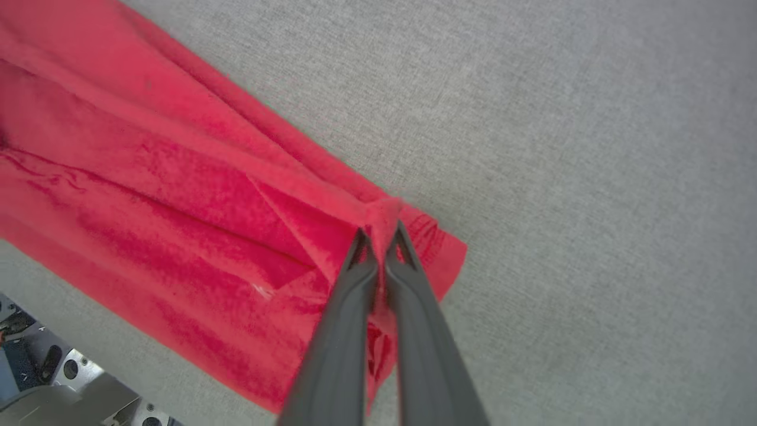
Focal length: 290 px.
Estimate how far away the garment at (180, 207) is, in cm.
17.5
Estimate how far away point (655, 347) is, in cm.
15.8
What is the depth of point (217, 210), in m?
0.164
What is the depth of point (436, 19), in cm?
16.8
